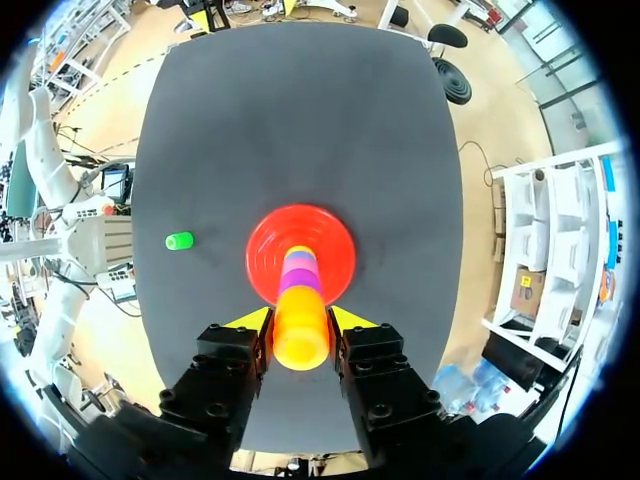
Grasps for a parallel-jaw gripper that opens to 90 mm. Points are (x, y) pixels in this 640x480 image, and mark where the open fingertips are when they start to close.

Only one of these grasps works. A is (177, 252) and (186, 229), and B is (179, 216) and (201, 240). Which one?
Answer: A

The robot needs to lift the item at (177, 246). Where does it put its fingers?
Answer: [[180, 227], [183, 254]]

